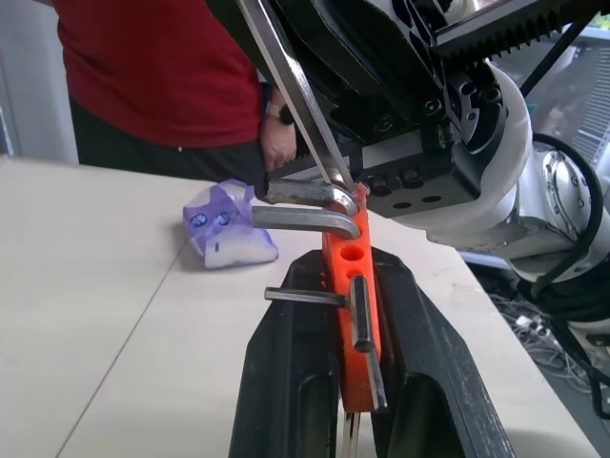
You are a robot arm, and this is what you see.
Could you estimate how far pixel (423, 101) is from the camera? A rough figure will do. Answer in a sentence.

Measured from the camera, pixel (423, 101) is 10 centimetres away.

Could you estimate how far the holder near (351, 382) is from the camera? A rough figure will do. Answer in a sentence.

Measured from the camera, the holder near (351, 382) is 6 centimetres away.

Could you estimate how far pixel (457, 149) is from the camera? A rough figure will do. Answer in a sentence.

Measured from the camera, pixel (457, 149) is 11 centimetres away.

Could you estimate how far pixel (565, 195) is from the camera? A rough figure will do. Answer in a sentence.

Measured from the camera, pixel (565, 195) is 19 centimetres away.

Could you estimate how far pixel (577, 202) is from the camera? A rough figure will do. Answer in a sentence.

Measured from the camera, pixel (577, 202) is 20 centimetres away.

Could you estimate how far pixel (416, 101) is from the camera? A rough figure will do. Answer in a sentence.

Measured from the camera, pixel (416, 101) is 10 centimetres away.

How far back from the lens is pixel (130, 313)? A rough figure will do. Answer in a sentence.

The camera is separated from pixel (130, 313) by 35 centimetres.

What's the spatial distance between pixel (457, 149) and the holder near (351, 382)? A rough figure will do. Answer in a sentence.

From pixel (457, 149) to the holder near (351, 382) it is 8 centimetres.

